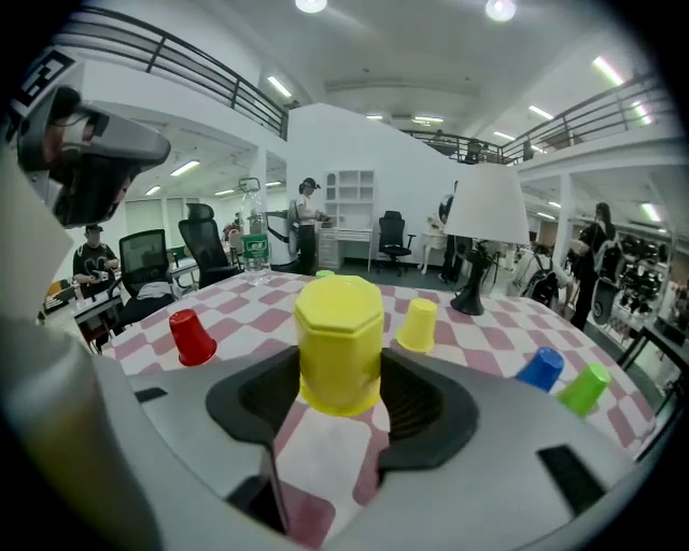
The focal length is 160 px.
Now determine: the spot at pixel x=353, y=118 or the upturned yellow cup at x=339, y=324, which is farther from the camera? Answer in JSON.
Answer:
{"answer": "spot at pixel x=353, y=118"}
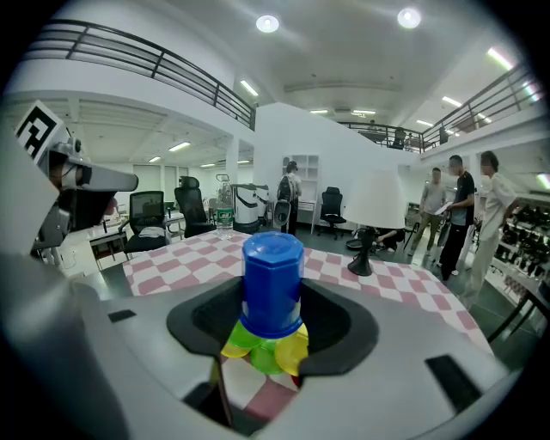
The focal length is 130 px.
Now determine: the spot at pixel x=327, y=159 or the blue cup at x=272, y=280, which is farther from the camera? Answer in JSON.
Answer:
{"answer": "spot at pixel x=327, y=159"}
